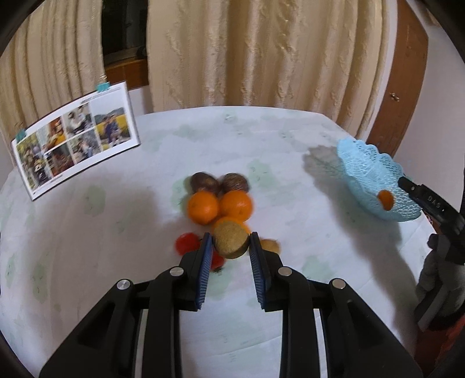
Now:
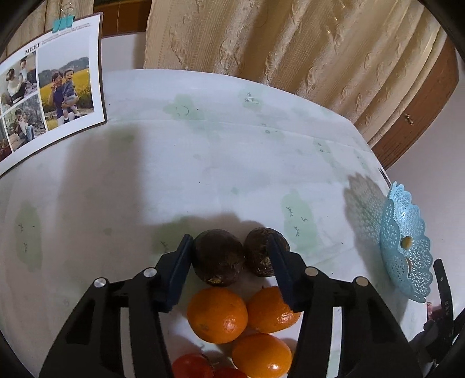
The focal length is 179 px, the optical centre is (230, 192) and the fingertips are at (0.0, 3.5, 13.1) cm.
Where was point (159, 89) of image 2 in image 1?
[168, 123]
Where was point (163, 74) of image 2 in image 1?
[169, 113]
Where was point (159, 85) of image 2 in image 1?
[168, 120]
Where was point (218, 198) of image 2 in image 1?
[207, 166]
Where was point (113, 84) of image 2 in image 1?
[139, 124]
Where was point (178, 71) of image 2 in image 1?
[178, 110]
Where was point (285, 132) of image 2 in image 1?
[254, 131]
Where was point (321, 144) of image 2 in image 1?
[285, 133]
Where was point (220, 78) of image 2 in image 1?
[207, 109]
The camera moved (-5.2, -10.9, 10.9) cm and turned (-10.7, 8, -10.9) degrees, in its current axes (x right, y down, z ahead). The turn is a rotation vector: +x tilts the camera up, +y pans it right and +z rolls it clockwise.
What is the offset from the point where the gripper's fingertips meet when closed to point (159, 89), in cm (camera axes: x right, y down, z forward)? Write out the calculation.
Same point in image 1: (168, 123)
Lens distortion: too large to triangulate
Estimated depth: about 21.9 cm
Right of the camera: about -10.6 cm
Down from the camera: about -15.3 cm
From the fingertips = (right, down, depth) - fingertips = (-10.6, -15.3, 21.9) - (0.0, 3.5, 13.1) = (-10.6, -18.8, 8.8) cm
Between the fingers? no
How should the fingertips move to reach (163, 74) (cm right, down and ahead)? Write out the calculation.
Same point in image 1: (169, 113)
Lens distortion: too large to triangulate
Estimated depth: about 21.8 cm
Right of the camera: about -10.4 cm
Down from the camera: about -18.2 cm
From the fingertips = (right, down, depth) - fingertips = (-10.4, -18.2, 21.8) - (0.0, 3.5, 13.1) = (-10.4, -21.7, 8.7) cm
Between the fingers? no
